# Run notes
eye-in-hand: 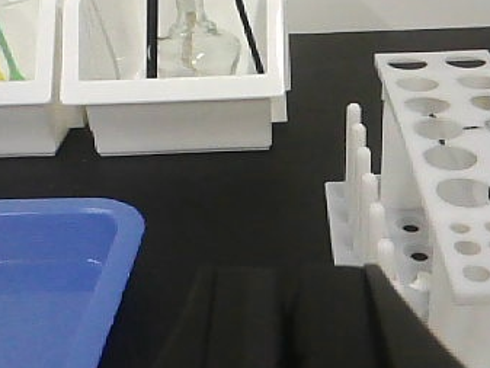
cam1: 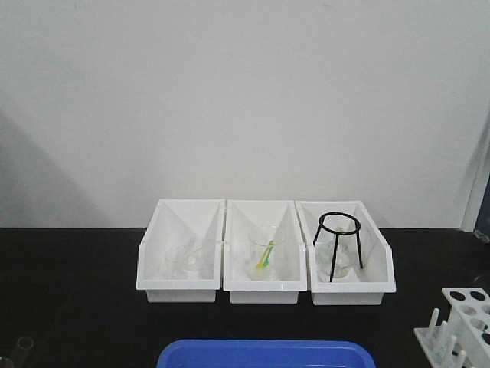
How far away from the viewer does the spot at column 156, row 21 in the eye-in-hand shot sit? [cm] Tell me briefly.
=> 53.7 cm.
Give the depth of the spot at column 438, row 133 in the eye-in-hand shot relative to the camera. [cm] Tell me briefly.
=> About 33.9 cm from the camera.
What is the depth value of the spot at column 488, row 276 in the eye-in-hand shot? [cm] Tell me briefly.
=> Maybe 24.5 cm.
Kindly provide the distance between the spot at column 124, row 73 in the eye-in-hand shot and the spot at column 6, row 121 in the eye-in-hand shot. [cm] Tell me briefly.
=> I get 10.7 cm.
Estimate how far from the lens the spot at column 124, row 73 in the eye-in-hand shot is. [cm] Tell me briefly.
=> Roughly 59.3 cm.
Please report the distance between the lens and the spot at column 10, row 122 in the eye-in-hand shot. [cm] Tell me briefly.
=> It's 52.8 cm away.
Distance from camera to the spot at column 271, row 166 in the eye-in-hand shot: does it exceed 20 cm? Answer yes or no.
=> yes
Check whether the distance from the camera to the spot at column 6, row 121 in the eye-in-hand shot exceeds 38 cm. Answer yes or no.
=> yes
